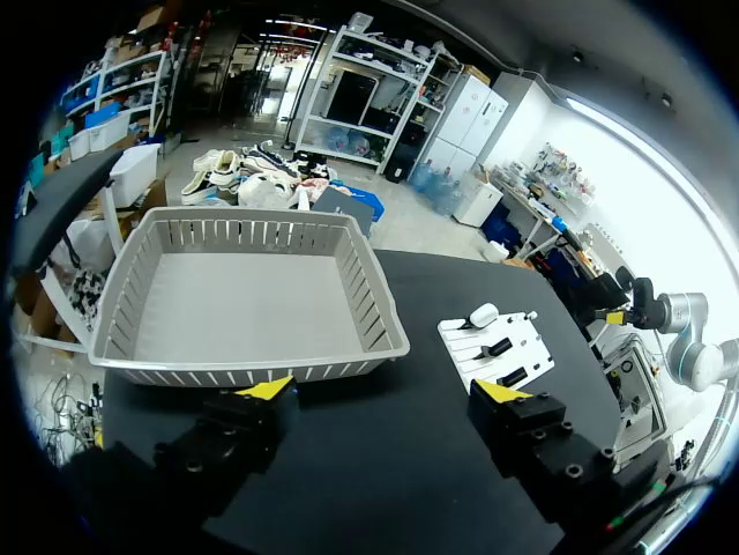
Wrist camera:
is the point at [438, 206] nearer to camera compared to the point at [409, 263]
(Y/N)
N
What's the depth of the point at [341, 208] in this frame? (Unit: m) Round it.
around 0.77 meters
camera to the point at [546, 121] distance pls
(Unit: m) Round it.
around 2.52 meters
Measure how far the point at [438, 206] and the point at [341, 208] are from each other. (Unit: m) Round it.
around 2.42 meters
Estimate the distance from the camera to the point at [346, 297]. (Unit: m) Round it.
around 0.36 meters
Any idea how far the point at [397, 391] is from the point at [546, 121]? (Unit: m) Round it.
around 4.38 meters
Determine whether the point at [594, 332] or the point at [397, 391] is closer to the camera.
the point at [397, 391]
